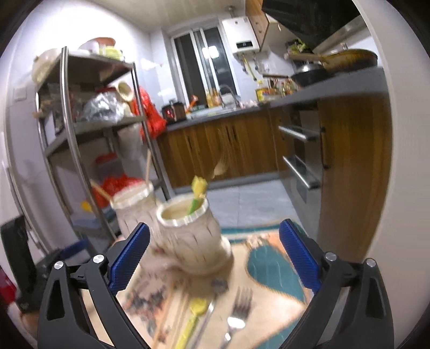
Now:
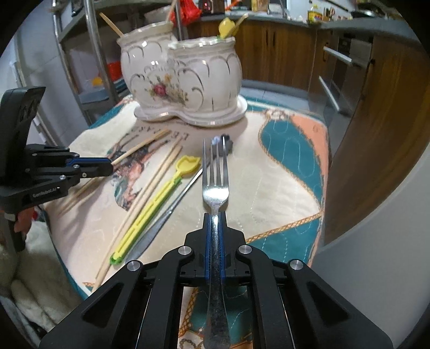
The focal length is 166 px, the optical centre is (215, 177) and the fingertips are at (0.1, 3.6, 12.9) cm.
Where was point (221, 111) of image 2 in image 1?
[212, 261]
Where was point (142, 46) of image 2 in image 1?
[135, 217]
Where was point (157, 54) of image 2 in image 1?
[150, 223]
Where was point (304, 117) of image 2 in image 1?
[278, 234]
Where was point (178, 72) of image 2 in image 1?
[172, 240]
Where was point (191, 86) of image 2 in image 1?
[185, 250]
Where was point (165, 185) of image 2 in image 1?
[188, 323]
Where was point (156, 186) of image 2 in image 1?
[181, 324]
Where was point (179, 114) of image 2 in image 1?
[180, 266]
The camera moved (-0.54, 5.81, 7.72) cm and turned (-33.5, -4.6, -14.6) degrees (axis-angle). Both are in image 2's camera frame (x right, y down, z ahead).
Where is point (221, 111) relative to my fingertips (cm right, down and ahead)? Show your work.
Same point in image 1: (212, 261)
Lens distortion: too large to triangulate
Depth ≈ 19.1 cm
Right of the camera ≈ 0.7 cm
Down from the camera ≈ -8.1 cm
Offset = (right, down, depth) - fingertips = (0.7, -8.1, 19.1) - (0.1, 3.6, 12.9) = (0.6, -11.7, 6.2) cm
If I closed now, would that point be between the fingertips? no
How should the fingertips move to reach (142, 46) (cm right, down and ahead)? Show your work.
Same point in image 1: (135, 217)
Lens distortion: too large to triangulate
Depth ≈ 13.9 cm
Right of the camera ≈ -8.9 cm
Down from the camera ≈ -16.0 cm
Offset = (right, down, depth) - fingertips = (-8.9, -16.0, 13.9) - (0.1, 3.6, 12.9) = (-9.0, -19.6, 1.0) cm
If I closed now, would that point be between the fingertips? no
